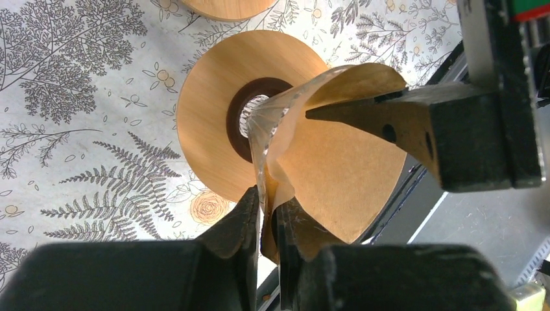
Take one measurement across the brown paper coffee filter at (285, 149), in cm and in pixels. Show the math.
Actual size ≈ 13.8 cm
Edges: (177, 115), (394, 184)
Apparent size = √((394 - 177)² + (184 - 115)²) = 228 px
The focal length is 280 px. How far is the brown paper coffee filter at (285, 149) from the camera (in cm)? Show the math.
Distance = focal length × actual size / apparent size = 280 × 13.8 / 228 = 16.9 cm
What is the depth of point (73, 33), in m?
0.217
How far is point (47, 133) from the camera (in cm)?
22.3
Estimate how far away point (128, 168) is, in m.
0.251
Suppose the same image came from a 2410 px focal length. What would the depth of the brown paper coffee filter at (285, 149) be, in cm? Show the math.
Distance = focal length × actual size / apparent size = 2410 × 13.8 / 228 = 145.9 cm
